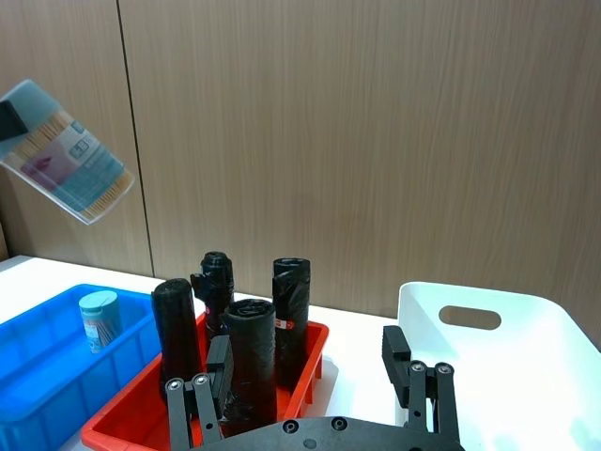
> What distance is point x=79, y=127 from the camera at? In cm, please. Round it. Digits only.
22
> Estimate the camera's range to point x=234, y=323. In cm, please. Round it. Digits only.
33
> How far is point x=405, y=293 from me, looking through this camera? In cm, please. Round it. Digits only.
49
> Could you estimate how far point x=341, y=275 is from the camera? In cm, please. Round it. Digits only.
63
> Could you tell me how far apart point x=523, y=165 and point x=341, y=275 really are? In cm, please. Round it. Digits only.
32
